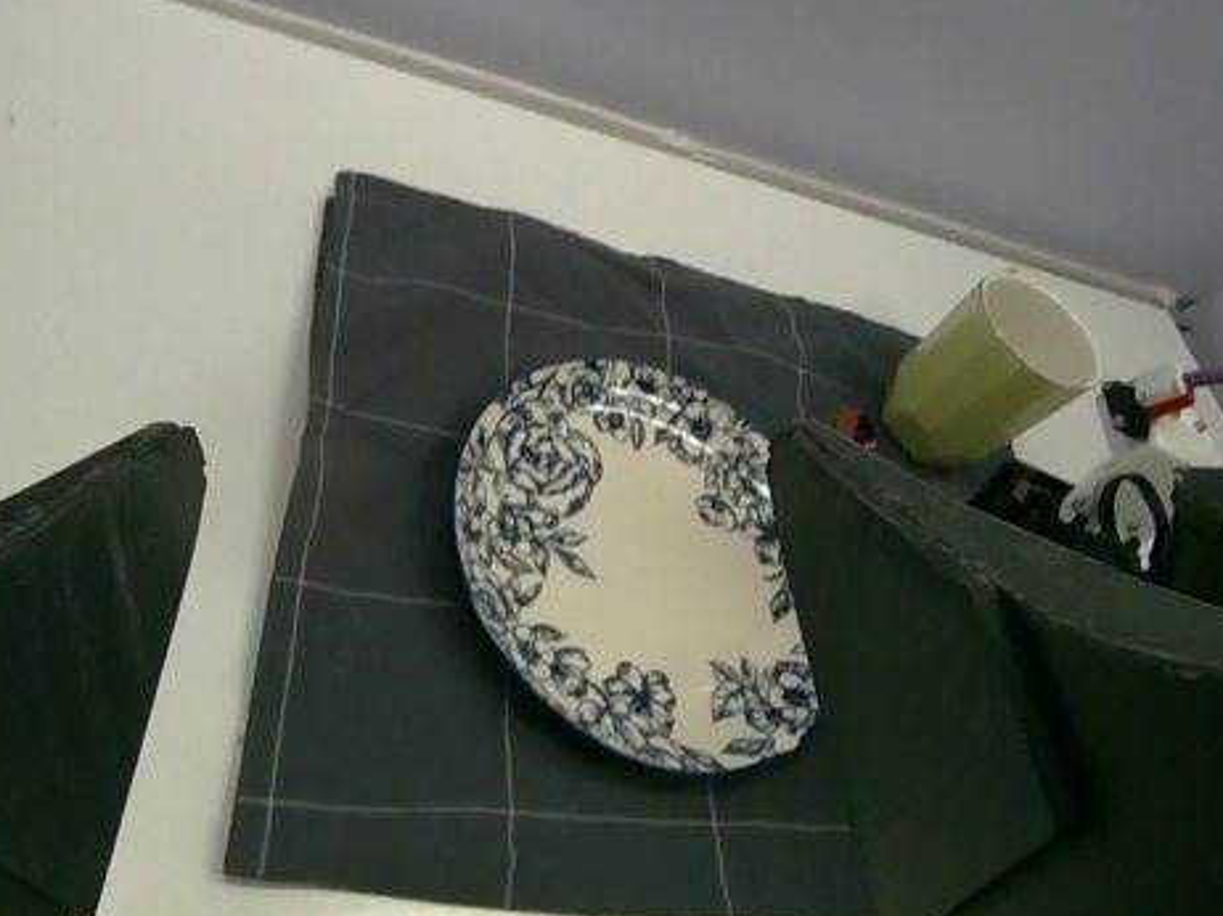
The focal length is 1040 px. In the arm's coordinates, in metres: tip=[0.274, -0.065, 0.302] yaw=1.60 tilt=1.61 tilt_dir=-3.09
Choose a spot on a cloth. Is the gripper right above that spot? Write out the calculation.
Cloth: at (408, 774)
Where the gripper would land: (181, 900)
Gap right in the image ≈ 0.077 m
Gap up in the image ≈ 0.052 m
Image right, in the arm's axes = (cos(yaw), sin(yaw)) = (cos(1.60), sin(1.60)) = (-0.029, 1.000)
Image up, in the arm's axes = (-sin(yaw), cos(yaw)) = (-1.000, -0.029)
Move = gap right × image right + gap up × image up = 0.077 × (-0.029, 1.000) + 0.052 × (-1.000, -0.029) = (-0.054, 0.075) m
Target = tip + move = (0.274, -0.065) + (-0.054, 0.075) = (0.220, 0.010) m
Distance to move = √((-0.054)² + 0.075²) = 0.092 m
Lined up (within 0.02 m)? 0.092 ≥ 0.02, so no
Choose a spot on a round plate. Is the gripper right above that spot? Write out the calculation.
Round plate: at (615, 530)
Where the gripper would land: (181, 900)
Gap right in the image ≈ 0.171 m
Gap up in the image ≈ 0.179 m
Image right, in the arm's axes = (cos(yaw), sin(yaw)) = (cos(1.60), sin(1.60)) = (-0.029, 1.000)
Image up, in the arm's axes = (-sin(yaw), cos(yaw)) = (-1.000, -0.029)
Move = gap right × image right + gap up × image up = 0.171 × (-0.029, 1.000) + 0.179 × (-1.000, -0.029) = (-0.184, 0.166) m
Target = tip + move = (0.274, -0.065) + (-0.184, 0.166) = (0.090, 0.101) m
Distance to move = √((-0.184)² + 0.166²) = 0.248 m
Lined up (within 0.02 m)? 0.248 ≥ 0.02, so no
